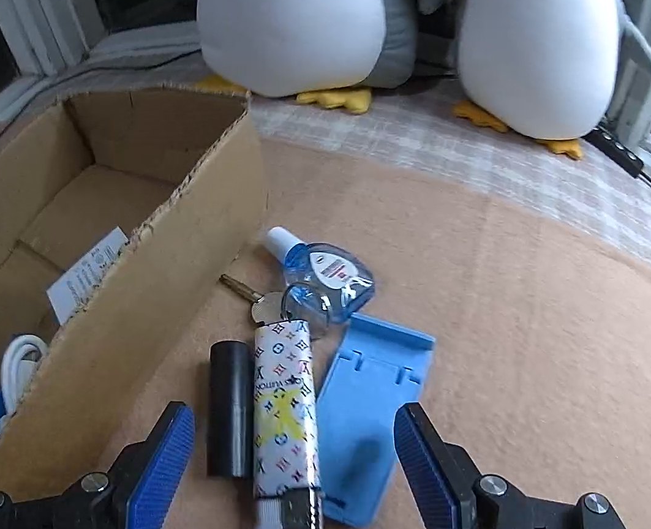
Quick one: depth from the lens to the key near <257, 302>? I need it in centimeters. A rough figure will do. Roughly 16 centimeters.
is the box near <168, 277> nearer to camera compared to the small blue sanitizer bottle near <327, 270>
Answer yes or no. yes
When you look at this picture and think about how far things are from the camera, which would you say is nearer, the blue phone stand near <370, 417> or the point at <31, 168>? The closer one is the blue phone stand near <370, 417>.
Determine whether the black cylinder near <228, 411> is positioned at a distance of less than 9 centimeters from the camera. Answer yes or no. no
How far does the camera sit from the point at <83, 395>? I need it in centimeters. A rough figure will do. Depth: 10 centimeters.
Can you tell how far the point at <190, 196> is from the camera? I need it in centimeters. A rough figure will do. I'd say 12 centimeters.
